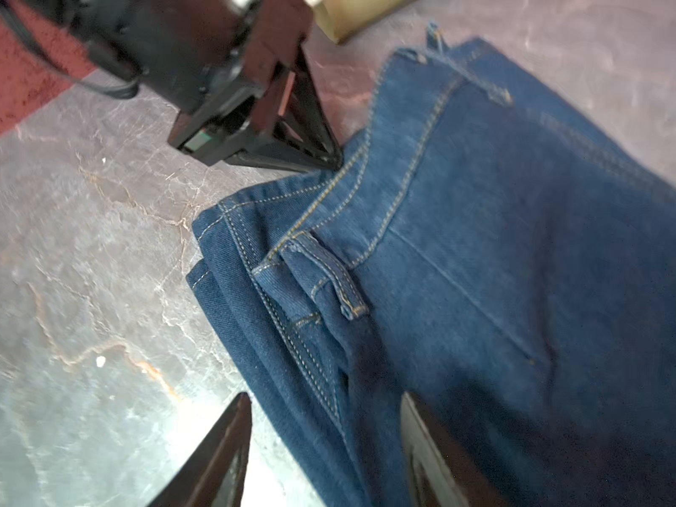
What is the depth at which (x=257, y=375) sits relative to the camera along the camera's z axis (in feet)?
0.517

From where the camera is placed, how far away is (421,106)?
146 mm

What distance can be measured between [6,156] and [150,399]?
0.340 meters

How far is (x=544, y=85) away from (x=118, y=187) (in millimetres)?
358

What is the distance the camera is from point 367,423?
0.136 metres

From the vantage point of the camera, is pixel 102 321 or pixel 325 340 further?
pixel 102 321

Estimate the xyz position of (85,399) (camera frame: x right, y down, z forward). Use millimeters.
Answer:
(-173, 93, 185)

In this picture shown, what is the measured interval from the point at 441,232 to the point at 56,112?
0.444m

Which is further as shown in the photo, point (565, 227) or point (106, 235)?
point (106, 235)

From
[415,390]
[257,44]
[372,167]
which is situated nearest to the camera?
[257,44]

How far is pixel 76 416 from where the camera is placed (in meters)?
0.182

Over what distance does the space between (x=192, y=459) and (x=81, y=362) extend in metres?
0.201

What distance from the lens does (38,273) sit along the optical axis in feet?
0.755

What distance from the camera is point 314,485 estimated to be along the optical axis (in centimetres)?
13.8

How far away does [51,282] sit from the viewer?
0.225 metres

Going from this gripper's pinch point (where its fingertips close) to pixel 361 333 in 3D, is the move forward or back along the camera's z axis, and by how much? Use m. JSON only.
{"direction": "forward", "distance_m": 0.053}

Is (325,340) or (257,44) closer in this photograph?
(257,44)

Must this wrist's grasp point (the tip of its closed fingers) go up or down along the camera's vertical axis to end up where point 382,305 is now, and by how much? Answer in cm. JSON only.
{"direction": "up", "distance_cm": 2.3}

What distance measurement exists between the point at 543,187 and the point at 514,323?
2.86 inches

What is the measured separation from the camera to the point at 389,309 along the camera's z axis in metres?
0.153

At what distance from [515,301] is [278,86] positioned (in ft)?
0.499

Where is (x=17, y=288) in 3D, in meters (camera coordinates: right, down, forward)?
(-0.276, 0.028, 0.228)

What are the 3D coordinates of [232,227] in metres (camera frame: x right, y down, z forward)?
(-0.066, -0.015, 0.173)

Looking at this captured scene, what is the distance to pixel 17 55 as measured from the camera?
32.8 cm

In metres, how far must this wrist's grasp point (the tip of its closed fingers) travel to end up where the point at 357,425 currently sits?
0.049

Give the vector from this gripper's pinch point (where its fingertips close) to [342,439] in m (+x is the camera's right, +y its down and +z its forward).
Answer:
(0.007, 0.035, 0.043)

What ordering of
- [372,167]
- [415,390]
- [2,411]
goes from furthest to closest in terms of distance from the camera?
[2,411], [372,167], [415,390]
